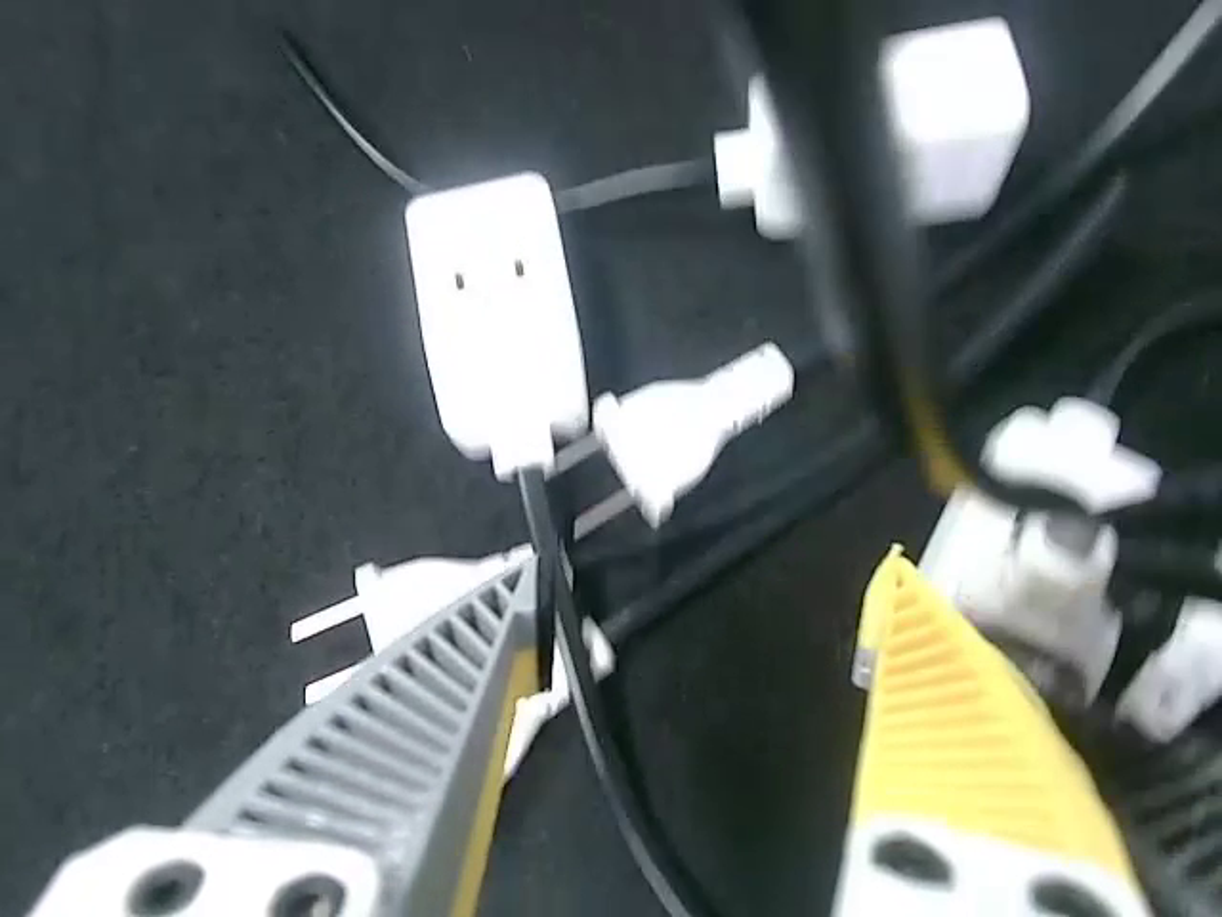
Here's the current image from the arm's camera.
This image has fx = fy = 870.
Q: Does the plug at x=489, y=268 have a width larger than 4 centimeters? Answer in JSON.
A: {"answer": false}
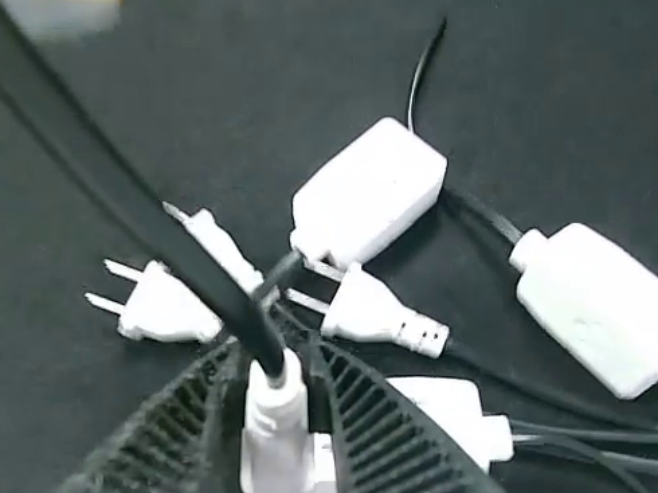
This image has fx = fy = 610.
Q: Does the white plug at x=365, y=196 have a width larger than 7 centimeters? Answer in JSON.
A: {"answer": false}
